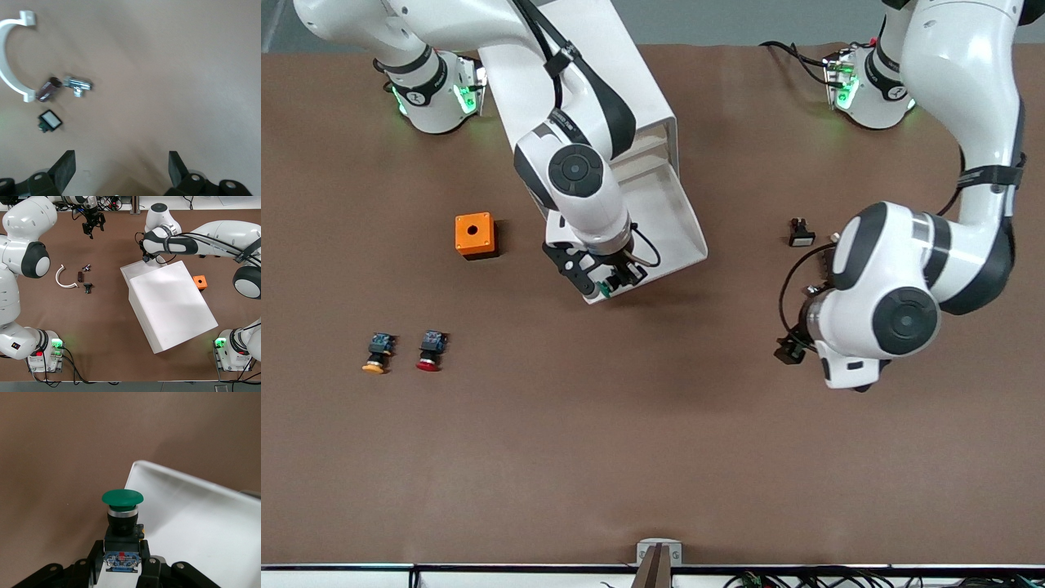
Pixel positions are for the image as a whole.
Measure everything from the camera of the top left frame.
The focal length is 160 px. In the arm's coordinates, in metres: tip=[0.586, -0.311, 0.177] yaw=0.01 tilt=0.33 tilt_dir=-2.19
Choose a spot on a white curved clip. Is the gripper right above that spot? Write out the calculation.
White curved clip: at (3, 64)
Where the gripper would land: (143, 99)
Gap right in the image ≈ -0.329 m
Gap up in the image ≈ 0.072 m
Image right, in the arm's axes = (cos(yaw), sin(yaw)) = (cos(0.01), sin(0.01)) = (1.000, 0.010)
Image up, in the arm's axes = (-sin(yaw), cos(yaw)) = (-0.010, 1.000)
Move = gap right · image right + gap up · image up = -0.329 · (1.000, 0.010) + 0.072 · (-0.010, 1.000) = (-0.330, 0.069) m
Goal = tip + move = (0.586, -0.311) + (-0.330, 0.069) = (0.256, -0.242) m
Length of the move = √((-0.330)² + 0.069²) = 0.337 m
Lined up (within 0.02 m)? 0.337 ≥ 0.02, so no
